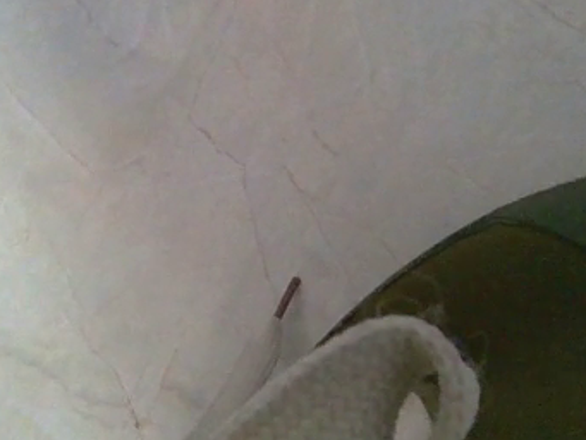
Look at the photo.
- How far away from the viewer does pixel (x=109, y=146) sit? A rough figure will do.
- about 28 centimetres
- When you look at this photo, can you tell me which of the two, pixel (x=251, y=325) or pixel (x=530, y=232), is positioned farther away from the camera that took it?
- pixel (x=251, y=325)
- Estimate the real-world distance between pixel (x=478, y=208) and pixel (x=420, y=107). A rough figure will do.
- about 4 centimetres
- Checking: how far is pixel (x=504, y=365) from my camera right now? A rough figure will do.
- about 16 centimetres
